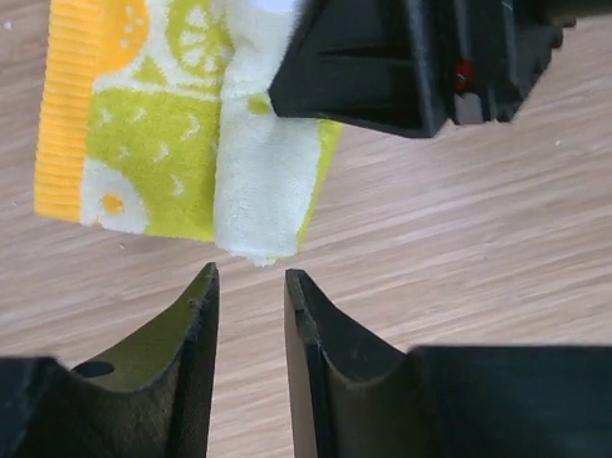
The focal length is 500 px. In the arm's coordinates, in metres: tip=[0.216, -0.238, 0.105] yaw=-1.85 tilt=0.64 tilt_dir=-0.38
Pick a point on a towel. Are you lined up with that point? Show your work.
Towel: at (141, 45)
Where the gripper would land if it went straight down: (244, 223)
Offset right in the image ≈ -0.042 m
Offset up in the image ≈ 0.075 m
Image right, in the arm's axes = (cos(yaw), sin(yaw)) = (cos(-1.85), sin(-1.85)) = (-0.276, -0.961)
Image up, in the arm's axes = (-sin(yaw), cos(yaw)) = (0.961, -0.276)
Move = offset right × image right + offset up × image up = -0.042 × (-0.276, -0.961) + 0.075 × (0.961, -0.276) = (0.084, 0.020) m
Goal = tip + move = (0.216, -0.238) + (0.084, 0.020) = (0.300, -0.218) m
Distance to move = √(0.084² + 0.020²) = 0.086 m
Lined up (within 0.02 m)? 0.086 ≥ 0.02, so no
